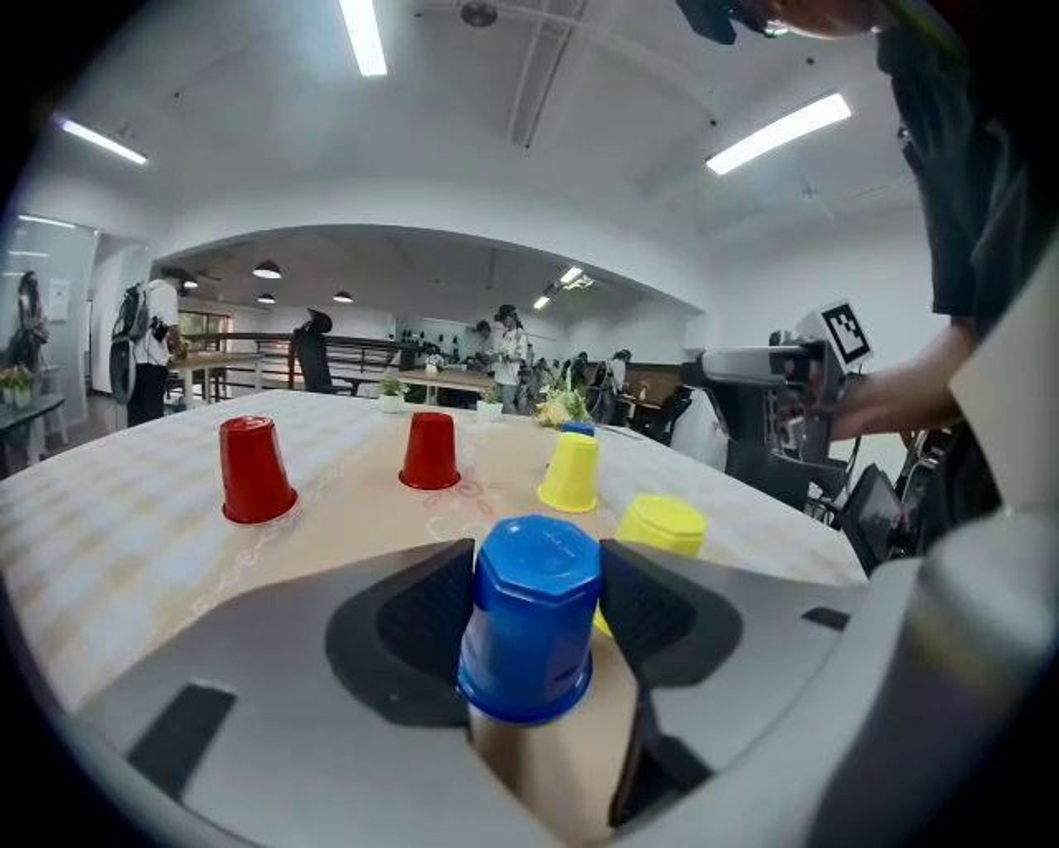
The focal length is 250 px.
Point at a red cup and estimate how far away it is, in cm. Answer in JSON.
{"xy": [432, 439], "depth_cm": 26.1}
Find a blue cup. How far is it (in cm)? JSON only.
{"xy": [538, 578], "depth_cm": 7.5}
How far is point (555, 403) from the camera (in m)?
0.664
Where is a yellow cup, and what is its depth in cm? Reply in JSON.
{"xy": [568, 491], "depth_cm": 27.2}
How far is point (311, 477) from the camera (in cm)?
22.5
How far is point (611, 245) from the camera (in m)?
2.384
